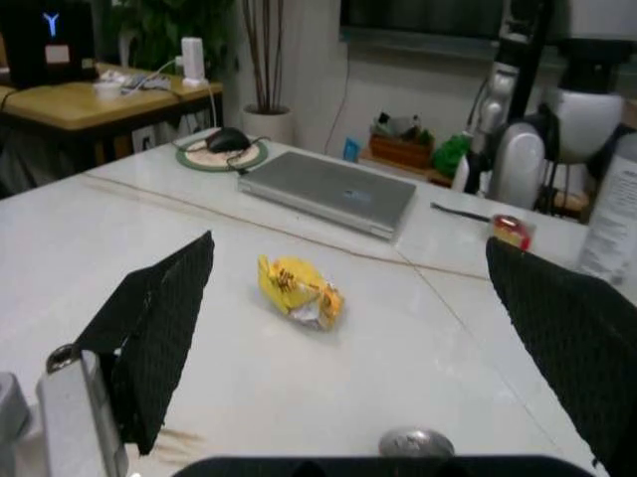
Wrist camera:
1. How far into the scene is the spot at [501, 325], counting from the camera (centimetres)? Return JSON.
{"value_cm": 39.3}
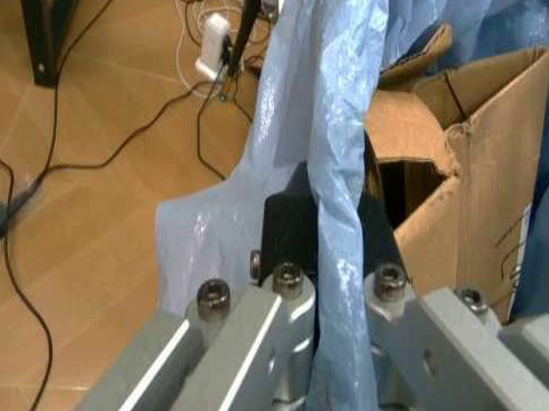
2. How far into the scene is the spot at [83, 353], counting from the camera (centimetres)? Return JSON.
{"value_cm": 85.2}
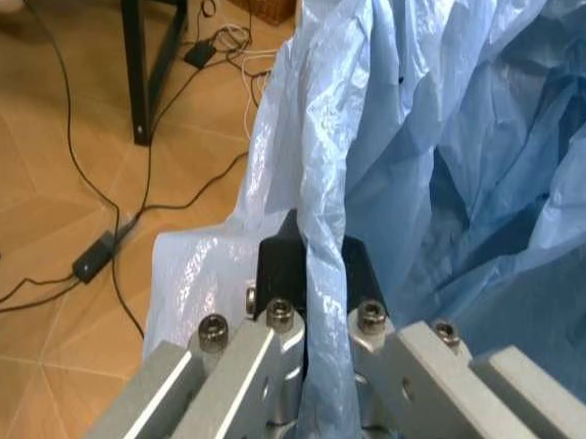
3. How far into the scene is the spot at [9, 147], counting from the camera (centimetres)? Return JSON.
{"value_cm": 108.0}
